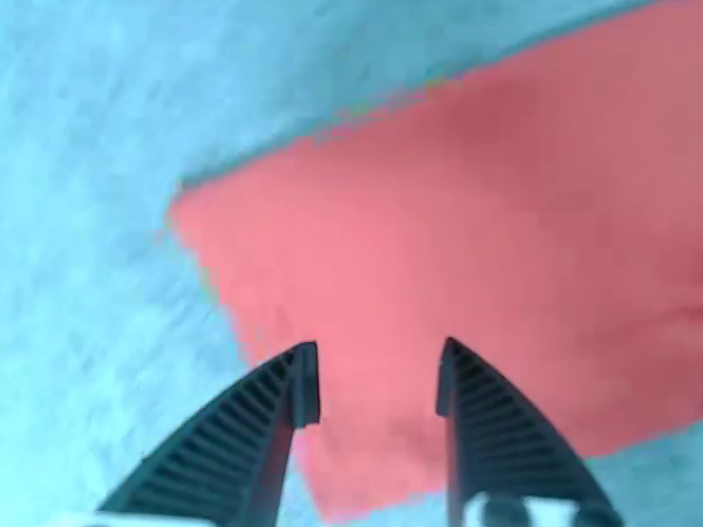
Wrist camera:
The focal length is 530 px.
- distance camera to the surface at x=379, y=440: 22 centimetres
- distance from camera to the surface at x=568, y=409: 21 centimetres
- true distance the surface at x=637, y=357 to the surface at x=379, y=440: 11 centimetres
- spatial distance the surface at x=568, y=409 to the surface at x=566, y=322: 4 centimetres
